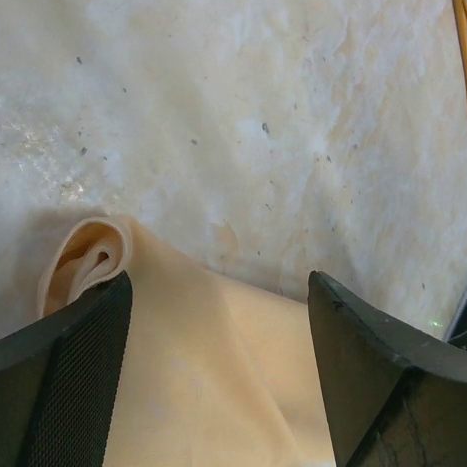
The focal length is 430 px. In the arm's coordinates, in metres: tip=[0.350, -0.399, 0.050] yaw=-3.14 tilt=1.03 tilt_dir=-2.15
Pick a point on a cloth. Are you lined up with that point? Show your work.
Cloth: pixel (218, 406)
Going straight down, the gripper lands at: (172, 272)
Error right in the image ≈ 0.028 m
Error up in the image ≈ -0.064 m
Image right, in the arm's axes = (cos(yaw), sin(yaw)) = (cos(-3.14), sin(-3.14)) = (-1.000, -0.002)
Image up, in the arm's axes = (-sin(yaw), cos(yaw)) = (0.002, -1.000)
Move = error right × image right + error up × image up = 0.028 × (-1.000, -0.002) + (-0.064) × (0.002, -1.000) = (-0.028, 0.064) m
New position = tip + move = (0.350, -0.399) + (-0.028, 0.064) = (0.322, -0.335) m
Distance to move = √((-0.028)² + 0.064²) = 0.070 m
Lined up (within 0.02 m)? 0.070 ≥ 0.02, so no
